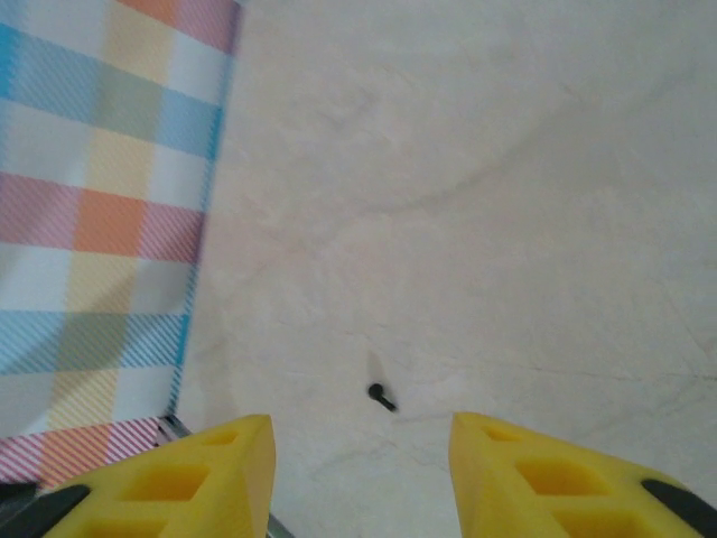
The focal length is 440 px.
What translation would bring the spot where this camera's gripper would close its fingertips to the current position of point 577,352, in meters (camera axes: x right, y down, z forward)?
(0.144, 0.018, 0.191)

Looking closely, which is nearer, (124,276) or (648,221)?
(648,221)

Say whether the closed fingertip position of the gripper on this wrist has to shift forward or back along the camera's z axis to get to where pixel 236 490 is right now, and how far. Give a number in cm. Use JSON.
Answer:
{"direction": "back", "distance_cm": 2.5}

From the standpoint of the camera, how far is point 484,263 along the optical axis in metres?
0.337

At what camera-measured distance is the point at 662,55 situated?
0.265 m

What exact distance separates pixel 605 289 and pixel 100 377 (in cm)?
67.6

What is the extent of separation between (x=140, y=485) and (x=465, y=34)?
401 mm

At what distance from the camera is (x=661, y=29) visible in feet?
0.876

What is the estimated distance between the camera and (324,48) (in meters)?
0.506

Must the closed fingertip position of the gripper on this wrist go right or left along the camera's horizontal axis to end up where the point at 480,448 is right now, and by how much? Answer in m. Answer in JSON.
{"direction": "right", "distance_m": 0.019}

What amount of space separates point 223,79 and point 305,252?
40.6 cm

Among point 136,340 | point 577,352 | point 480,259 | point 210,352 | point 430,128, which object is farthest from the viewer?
point 136,340

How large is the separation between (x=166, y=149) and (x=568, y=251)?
0.602 meters

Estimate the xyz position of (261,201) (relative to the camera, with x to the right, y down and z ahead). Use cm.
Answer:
(-11.8, -8.9, 56.7)

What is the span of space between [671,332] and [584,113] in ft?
0.494

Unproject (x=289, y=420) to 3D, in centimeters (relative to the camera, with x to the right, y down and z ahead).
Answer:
(-7.0, 16.6, 48.5)

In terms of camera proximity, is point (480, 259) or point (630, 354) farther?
point (480, 259)

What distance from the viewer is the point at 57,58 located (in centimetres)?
56.5

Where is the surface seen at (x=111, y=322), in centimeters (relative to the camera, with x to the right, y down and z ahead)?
(-36.3, 7.7, 65.6)

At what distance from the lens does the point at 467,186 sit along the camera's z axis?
0.354 metres

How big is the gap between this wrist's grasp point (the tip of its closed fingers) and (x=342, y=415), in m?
0.353

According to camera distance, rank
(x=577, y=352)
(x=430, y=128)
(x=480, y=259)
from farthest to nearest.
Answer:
(x=430, y=128) → (x=480, y=259) → (x=577, y=352)

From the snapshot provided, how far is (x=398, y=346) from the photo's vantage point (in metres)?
0.388

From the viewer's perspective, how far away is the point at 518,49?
333mm

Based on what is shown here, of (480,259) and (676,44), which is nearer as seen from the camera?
(676,44)

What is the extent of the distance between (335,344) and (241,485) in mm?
377

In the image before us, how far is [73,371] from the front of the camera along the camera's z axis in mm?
630
